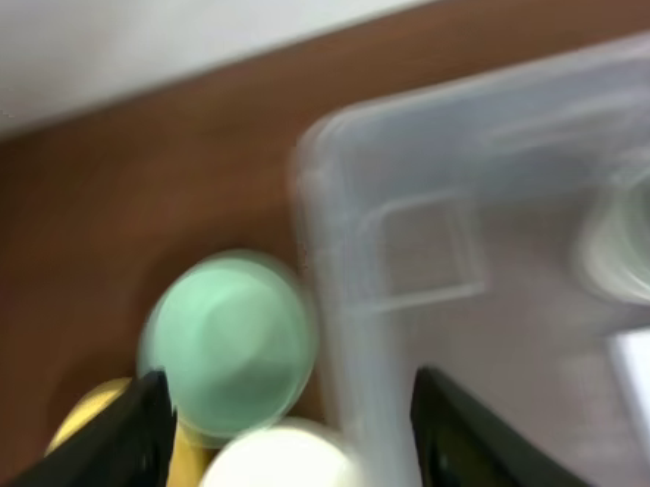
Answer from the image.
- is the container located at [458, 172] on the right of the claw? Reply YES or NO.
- YES
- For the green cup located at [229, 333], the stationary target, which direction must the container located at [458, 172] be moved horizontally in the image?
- Left
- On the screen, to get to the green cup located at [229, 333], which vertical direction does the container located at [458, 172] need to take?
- Down
